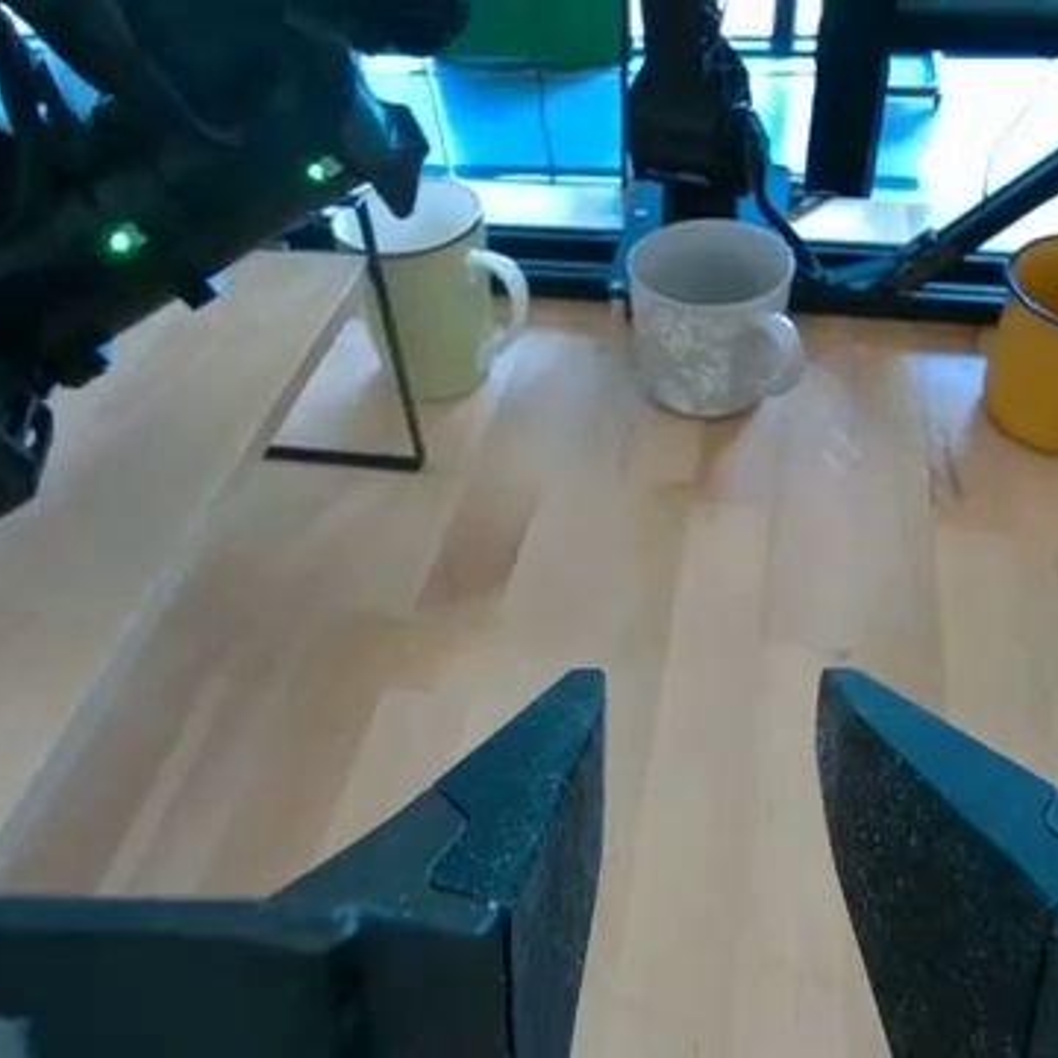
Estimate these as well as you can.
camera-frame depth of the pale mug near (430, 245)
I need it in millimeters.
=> 569 mm.
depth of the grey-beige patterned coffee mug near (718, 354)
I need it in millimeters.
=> 590 mm.
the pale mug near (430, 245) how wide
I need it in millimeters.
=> 81 mm.
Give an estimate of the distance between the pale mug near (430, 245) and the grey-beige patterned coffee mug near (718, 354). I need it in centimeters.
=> 18.6 cm.
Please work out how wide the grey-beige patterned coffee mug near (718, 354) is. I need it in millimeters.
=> 95 mm.
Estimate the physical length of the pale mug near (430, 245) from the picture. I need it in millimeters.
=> 133 mm.
